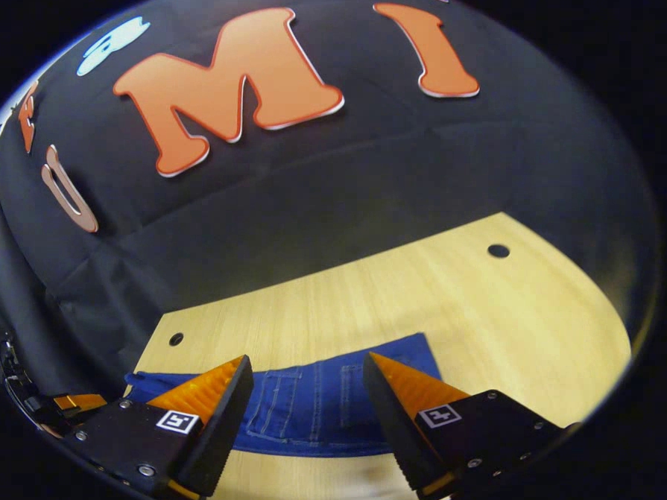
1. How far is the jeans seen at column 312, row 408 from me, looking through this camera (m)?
0.252 metres
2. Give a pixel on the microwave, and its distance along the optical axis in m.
not in view
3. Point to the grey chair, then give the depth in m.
not found
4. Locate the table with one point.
column 490, row 320
